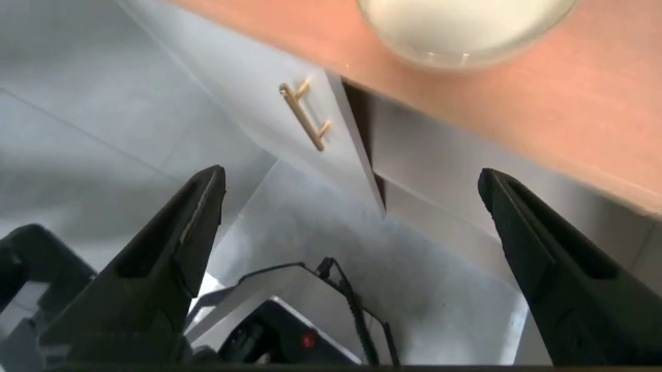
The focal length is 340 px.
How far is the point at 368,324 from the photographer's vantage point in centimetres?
86.7

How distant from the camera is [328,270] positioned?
0.966 m

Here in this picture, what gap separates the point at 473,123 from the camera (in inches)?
8.78

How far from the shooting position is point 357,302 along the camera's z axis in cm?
89.4

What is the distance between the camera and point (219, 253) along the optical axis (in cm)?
114.7

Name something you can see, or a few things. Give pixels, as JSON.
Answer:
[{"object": "plate", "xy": [467, 25]}]

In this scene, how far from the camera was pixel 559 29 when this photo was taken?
0.770 feet

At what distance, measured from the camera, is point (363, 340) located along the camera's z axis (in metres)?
0.815
